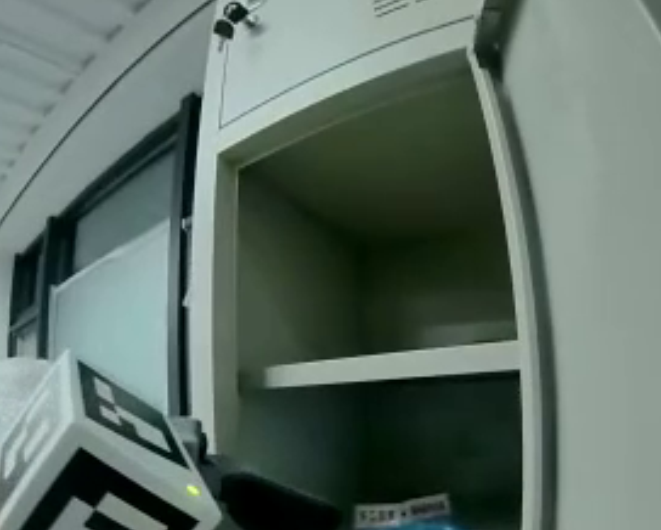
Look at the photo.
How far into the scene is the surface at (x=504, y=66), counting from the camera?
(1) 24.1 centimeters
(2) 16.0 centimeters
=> 1
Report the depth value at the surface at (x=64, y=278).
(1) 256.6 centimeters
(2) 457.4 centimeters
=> 1
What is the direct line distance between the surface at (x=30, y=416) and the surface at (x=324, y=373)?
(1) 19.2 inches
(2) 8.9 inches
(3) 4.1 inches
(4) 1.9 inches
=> 2
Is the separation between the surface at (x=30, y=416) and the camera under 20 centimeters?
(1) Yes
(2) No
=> 1
